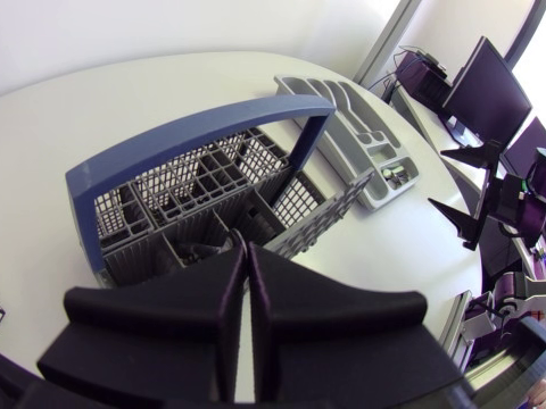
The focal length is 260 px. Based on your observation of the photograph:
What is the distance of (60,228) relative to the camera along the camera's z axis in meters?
0.239

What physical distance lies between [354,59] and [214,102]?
1.045m

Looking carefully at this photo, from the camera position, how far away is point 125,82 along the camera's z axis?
422 millimetres

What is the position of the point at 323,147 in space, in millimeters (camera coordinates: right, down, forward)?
(102, -112, 496)

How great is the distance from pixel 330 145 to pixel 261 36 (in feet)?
1.656

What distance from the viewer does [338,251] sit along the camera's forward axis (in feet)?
1.286

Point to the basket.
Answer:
(178, 186)

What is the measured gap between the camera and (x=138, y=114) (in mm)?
390

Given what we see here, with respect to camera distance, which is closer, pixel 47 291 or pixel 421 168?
pixel 47 291

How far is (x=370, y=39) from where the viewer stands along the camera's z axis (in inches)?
43.11

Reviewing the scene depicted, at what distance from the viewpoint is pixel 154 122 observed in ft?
1.292

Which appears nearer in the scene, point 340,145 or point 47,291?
point 47,291

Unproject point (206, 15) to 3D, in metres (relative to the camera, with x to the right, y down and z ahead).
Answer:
(-0.161, -0.489, 0.519)

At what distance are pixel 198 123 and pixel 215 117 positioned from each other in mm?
11

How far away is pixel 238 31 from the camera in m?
0.628

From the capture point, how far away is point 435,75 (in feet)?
3.347

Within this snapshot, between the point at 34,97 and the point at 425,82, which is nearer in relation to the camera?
the point at 34,97

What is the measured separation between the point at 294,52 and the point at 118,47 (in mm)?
650
